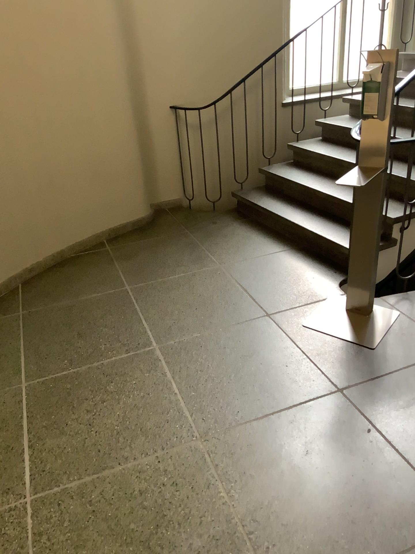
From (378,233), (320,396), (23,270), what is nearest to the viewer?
(320,396)

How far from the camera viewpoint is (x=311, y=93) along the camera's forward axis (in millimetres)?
4387

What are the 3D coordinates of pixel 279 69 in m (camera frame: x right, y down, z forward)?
(0.69, -1.93, 4.40)

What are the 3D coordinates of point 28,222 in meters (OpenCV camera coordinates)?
(-1.25, -0.34, 3.22)

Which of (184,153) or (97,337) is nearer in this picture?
(97,337)

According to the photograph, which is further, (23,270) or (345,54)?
(345,54)

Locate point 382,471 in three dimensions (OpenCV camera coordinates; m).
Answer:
(0.65, 0.74, 1.68)

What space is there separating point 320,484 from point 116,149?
2.95 metres

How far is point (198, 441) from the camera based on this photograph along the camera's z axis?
73.5 inches

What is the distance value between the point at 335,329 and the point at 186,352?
2.68ft

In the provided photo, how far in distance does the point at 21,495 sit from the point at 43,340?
1.02m

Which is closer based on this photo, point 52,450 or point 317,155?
point 52,450

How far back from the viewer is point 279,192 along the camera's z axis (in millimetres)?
4207

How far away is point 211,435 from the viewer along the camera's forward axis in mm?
1894

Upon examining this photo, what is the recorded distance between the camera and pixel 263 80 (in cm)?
425

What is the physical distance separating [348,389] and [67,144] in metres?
2.56

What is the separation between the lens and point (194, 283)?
10.0 feet

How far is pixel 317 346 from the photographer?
2.37 meters

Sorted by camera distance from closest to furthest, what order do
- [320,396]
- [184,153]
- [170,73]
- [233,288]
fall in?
[320,396]
[233,288]
[170,73]
[184,153]

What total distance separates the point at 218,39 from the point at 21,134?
1.98 m

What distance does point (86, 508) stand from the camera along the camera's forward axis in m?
1.63

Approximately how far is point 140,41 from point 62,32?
811 millimetres

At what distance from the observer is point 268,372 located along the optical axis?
7.28 ft
